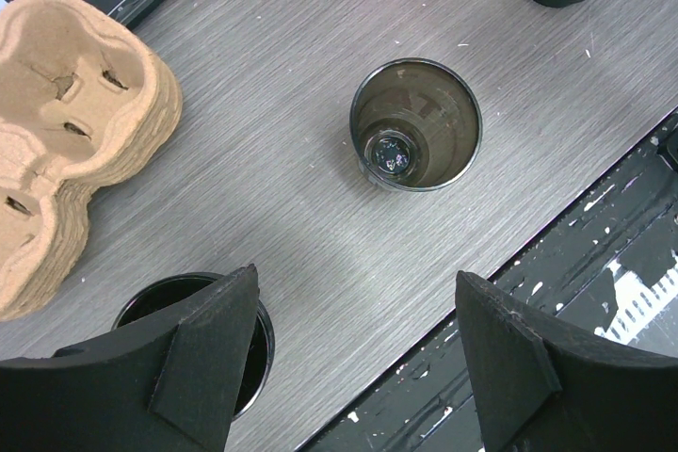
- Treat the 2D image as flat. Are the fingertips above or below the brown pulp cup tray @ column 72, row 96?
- below
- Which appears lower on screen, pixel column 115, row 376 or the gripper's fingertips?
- pixel column 115, row 376
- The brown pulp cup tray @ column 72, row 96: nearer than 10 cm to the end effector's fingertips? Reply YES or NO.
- NO
